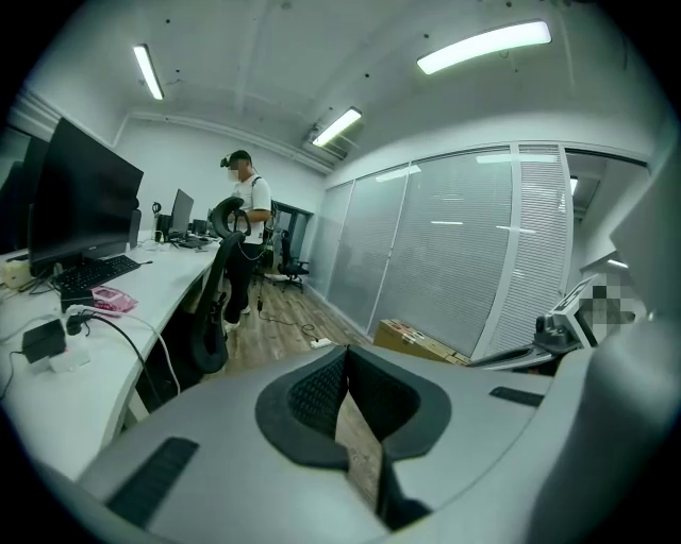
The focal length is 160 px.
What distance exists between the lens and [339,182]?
122.46 inches

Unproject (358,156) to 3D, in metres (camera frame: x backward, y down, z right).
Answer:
(-2.735, -2.211, 0.268)

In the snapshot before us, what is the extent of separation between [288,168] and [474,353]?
433.9cm

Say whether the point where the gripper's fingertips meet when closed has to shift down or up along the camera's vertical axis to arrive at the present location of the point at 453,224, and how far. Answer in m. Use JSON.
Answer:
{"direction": "up", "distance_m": 0.490}

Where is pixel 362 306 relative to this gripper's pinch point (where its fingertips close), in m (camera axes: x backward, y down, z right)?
(-2.054, 0.446, 0.241)

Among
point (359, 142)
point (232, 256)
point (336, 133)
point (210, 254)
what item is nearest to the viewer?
point (210, 254)

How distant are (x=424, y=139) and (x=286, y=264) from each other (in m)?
2.95

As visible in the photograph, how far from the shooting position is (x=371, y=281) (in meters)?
2.10

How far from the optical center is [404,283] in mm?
1703

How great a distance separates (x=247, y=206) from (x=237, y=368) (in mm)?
1343

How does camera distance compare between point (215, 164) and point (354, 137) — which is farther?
point (354, 137)

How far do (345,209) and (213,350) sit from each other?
9.103 ft

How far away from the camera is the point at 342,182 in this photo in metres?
3.05

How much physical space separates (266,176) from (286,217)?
1.09 meters

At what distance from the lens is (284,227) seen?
3.84 m

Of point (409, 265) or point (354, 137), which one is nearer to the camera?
point (409, 265)

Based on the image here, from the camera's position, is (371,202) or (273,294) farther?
(273,294)

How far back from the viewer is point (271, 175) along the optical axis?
3.00 m

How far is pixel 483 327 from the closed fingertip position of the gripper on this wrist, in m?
1.51

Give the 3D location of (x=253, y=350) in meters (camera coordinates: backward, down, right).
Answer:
(-1.236, 0.713, -0.804)

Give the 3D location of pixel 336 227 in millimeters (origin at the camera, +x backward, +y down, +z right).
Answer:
(-2979, -805, -140)

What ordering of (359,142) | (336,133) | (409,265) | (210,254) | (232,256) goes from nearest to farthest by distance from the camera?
(210,254)
(232,256)
(409,265)
(336,133)
(359,142)

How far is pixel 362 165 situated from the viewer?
260.3 centimetres

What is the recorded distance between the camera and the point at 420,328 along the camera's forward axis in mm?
1474

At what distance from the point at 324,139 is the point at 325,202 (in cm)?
142.3

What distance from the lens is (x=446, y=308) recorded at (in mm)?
1309

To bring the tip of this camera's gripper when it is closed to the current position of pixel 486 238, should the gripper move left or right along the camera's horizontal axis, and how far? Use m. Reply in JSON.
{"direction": "right", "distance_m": 1.199}
